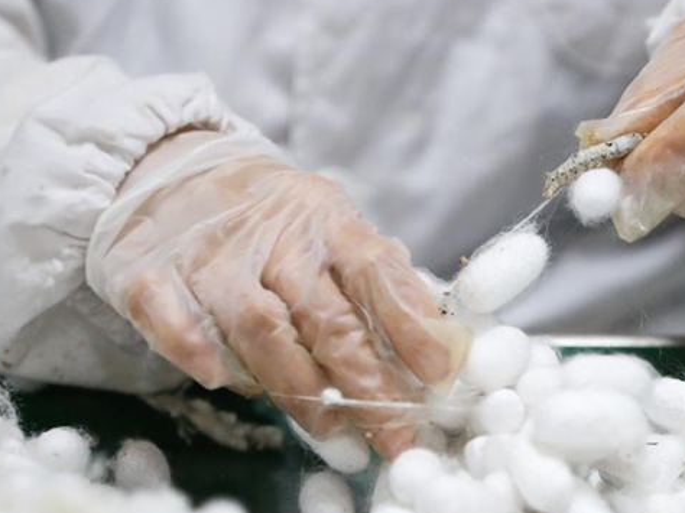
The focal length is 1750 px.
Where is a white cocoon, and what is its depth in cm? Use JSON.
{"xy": [588, 424], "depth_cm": 51.2}
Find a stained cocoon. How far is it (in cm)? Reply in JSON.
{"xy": [502, 270], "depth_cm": 55.5}
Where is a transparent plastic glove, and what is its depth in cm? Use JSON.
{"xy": [272, 286], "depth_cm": 56.9}
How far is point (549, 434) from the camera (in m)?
0.514
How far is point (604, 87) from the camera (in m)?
0.744
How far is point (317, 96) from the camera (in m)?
0.715
